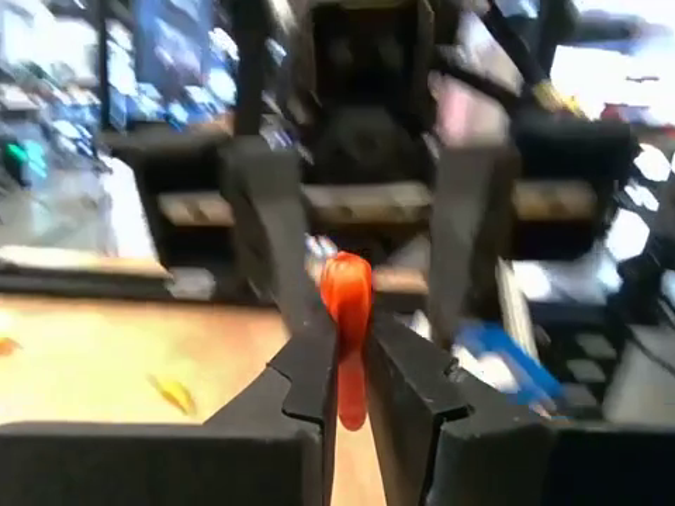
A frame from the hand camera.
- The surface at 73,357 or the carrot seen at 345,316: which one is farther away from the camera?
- The surface at 73,357 is further.
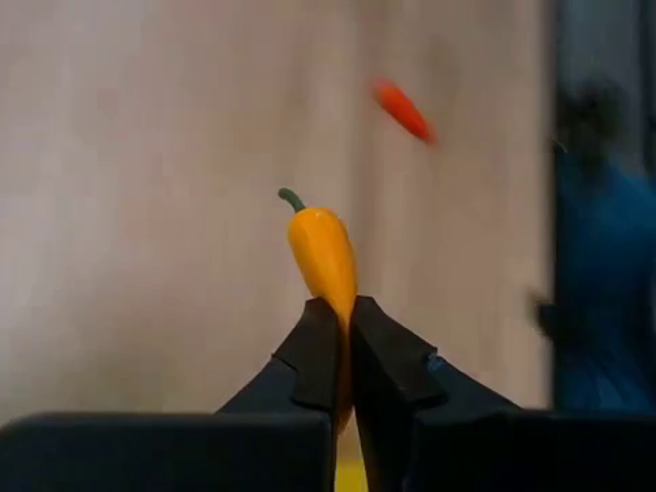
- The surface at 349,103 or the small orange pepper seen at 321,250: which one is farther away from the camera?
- The surface at 349,103 is further.
